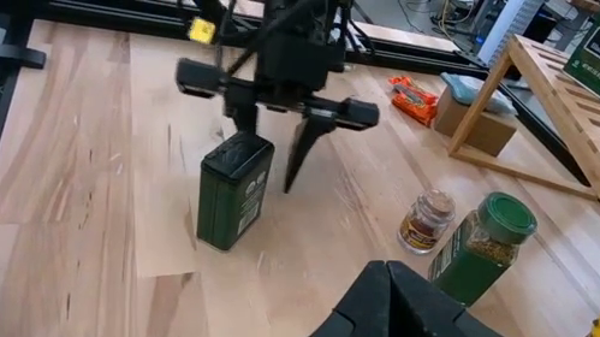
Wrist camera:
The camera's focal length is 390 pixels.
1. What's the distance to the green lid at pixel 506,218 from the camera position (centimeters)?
Around 29.3cm
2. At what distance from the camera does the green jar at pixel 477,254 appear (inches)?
Around 12.1in
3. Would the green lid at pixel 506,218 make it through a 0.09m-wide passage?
Yes
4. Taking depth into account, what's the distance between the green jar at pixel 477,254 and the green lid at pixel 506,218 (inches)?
Around 1.4in
